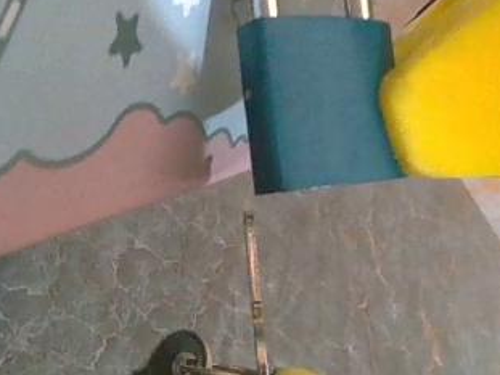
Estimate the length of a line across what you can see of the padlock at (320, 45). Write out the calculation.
Physical span ≈ 2.3 cm
Endpoints: (240, 54), (389, 39)
Apparent span = √((389 − 240)² + (54 − 39)²) = 150 px
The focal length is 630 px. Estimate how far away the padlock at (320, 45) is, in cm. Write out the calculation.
Distance from the camera = focal length × physical span / apparent span = 630 × 2.3 / 150 = 9.7 cm
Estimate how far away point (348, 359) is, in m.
0.297
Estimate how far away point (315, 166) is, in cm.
9.0
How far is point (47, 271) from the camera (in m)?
0.184
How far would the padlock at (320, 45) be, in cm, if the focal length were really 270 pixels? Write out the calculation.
Distance from the camera = focal length × physical span / apparent span = 270 × 2.3 / 150 = 4.1 cm
